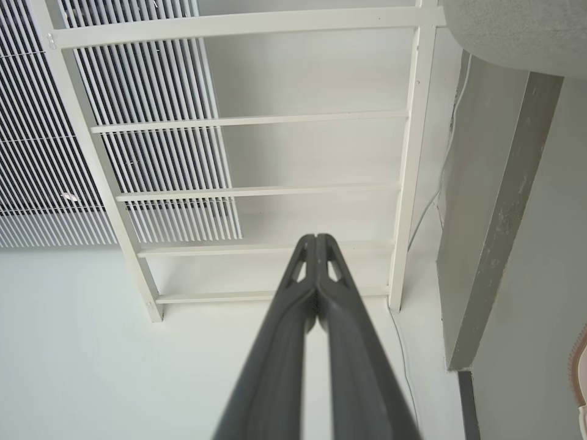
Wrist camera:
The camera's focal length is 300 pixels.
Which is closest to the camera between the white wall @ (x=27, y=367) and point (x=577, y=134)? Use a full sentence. In the comparison between the white wall @ (x=27, y=367) and point (x=577, y=134), the closer to the camera is point (x=577, y=134).
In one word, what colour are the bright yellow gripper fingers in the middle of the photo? Grey
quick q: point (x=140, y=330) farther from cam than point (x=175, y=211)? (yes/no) yes
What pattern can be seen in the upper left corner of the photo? There are narrow, light parallel stripes with dark gaps between them.
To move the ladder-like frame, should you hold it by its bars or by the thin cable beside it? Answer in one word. Bars
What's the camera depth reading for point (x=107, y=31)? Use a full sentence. Looking through the camera, point (x=107, y=31) is about 68.2 cm away.
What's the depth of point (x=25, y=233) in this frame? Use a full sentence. Point (x=25, y=233) appears at a camera distance of 122.5 cm.
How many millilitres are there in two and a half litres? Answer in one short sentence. There are 2,500 millilitres in two and a half litres.
